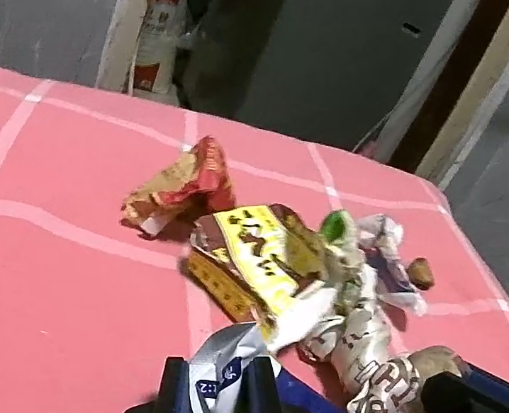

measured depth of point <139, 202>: 0.197 m
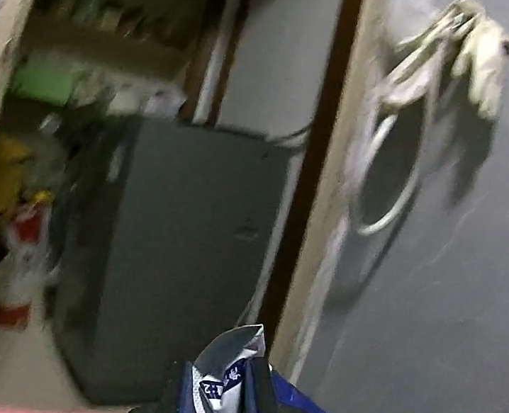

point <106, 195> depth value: 1.142 m
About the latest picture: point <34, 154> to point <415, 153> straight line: 1.331 m
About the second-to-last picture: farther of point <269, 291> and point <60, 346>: point <269, 291>
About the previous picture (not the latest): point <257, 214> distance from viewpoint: 0.205 m
